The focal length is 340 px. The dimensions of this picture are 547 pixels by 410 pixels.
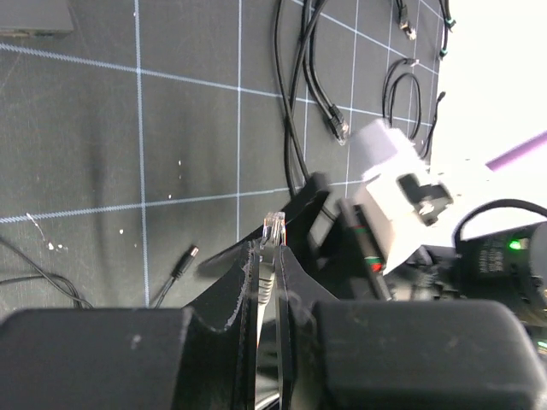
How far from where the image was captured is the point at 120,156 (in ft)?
0.864

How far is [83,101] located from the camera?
0.239 metres

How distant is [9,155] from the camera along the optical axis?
21.3cm

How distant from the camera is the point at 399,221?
17.3cm

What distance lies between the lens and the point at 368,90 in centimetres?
51.7

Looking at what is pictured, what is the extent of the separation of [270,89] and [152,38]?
138 millimetres

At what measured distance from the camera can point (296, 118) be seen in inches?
15.98

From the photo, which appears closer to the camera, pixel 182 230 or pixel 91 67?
pixel 91 67

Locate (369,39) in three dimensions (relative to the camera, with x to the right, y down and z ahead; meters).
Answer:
(0.143, -0.252, 0.501)

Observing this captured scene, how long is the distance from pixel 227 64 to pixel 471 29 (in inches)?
26.03

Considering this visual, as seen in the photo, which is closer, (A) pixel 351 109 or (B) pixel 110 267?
(B) pixel 110 267

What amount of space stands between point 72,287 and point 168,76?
0.185 metres

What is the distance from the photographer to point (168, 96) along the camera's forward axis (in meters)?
0.285

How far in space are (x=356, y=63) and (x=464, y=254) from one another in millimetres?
362

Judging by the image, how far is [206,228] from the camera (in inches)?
13.12

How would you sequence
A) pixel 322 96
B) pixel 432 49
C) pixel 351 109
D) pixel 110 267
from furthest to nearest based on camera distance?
pixel 432 49 > pixel 351 109 > pixel 322 96 > pixel 110 267

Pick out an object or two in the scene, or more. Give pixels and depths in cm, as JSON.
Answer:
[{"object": "barrel plug", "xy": [184, 260], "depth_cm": 31.9}]

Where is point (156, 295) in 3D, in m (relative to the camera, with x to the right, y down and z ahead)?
(-0.107, 0.081, 0.304)
